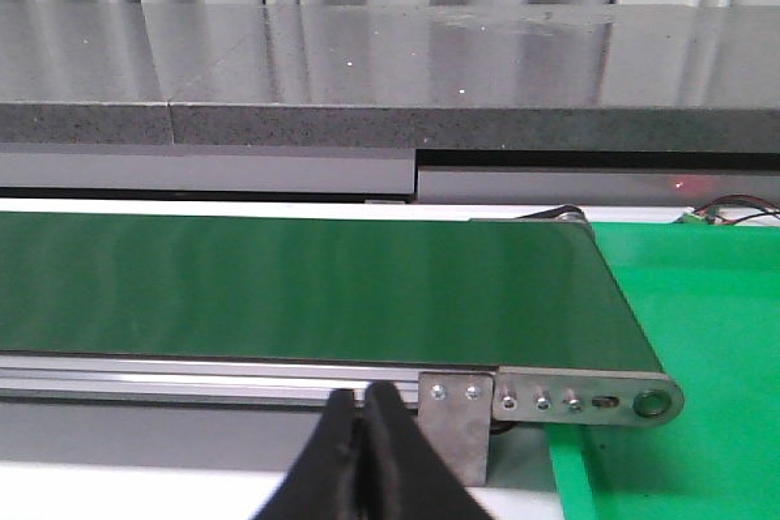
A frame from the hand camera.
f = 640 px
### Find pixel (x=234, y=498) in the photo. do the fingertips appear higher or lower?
Higher.

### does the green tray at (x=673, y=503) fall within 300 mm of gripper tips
Yes.

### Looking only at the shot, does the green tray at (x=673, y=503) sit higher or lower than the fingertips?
Lower.

